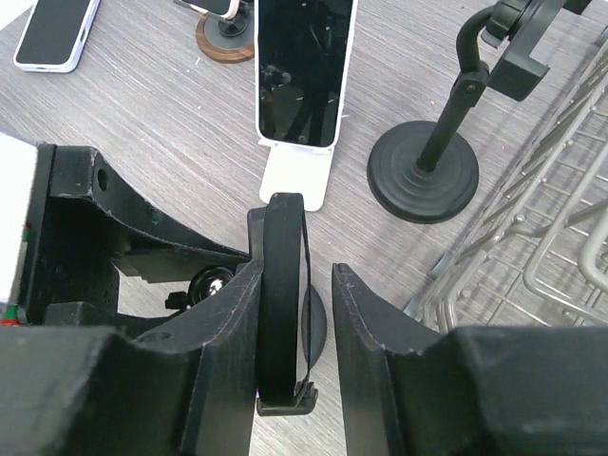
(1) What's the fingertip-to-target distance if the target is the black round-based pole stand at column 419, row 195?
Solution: 9.6 inches.
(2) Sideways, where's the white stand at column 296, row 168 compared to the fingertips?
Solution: 0.3 inches left.
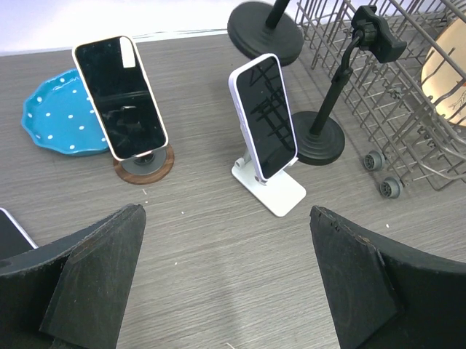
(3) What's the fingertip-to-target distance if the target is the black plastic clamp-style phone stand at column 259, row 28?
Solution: 13.1 inches.
